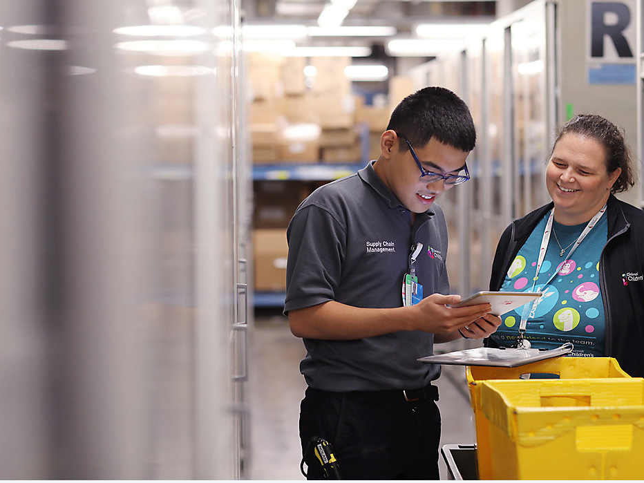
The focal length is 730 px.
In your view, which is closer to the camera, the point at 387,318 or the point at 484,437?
the point at 484,437

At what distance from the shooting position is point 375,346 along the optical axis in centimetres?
183

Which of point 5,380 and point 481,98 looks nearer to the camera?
point 5,380

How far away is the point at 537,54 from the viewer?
4.04 m

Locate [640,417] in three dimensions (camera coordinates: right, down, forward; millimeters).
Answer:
(513, 283, 1157)

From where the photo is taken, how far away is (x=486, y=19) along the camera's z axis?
9.27 m

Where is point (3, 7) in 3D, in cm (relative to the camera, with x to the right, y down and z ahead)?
(-29, -21, 67)

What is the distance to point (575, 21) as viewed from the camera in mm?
3805

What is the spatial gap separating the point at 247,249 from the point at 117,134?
4.49 m

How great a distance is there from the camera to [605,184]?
6.76ft

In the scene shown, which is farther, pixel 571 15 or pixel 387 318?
pixel 571 15

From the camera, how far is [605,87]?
3819mm

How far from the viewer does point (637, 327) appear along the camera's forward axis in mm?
1895

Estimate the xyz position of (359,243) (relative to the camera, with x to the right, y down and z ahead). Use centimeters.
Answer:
(10, 1, 184)

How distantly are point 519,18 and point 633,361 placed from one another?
3009 mm

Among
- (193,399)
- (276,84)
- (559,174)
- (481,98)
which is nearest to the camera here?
(193,399)

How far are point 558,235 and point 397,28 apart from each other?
826cm

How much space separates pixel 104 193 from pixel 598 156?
5.51ft

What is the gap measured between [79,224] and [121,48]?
6.8 inches

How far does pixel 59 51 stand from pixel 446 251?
5.19 ft

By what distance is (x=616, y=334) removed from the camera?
1889 mm

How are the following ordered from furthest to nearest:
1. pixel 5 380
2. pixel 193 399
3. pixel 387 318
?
1. pixel 387 318
2. pixel 193 399
3. pixel 5 380

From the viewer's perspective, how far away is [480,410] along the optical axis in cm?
141
